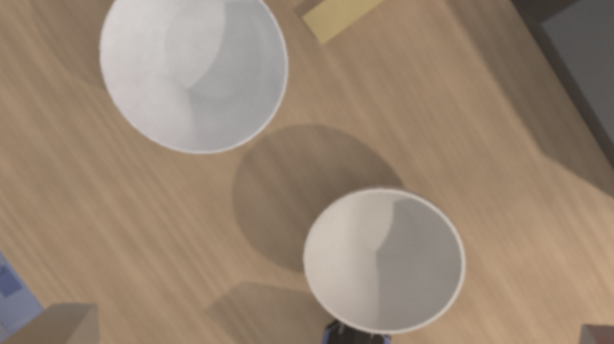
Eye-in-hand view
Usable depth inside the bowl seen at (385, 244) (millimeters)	50
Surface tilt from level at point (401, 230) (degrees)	0
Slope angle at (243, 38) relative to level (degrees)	0
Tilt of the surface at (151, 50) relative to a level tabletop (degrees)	59
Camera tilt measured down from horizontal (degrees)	67
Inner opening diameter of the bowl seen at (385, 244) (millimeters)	97
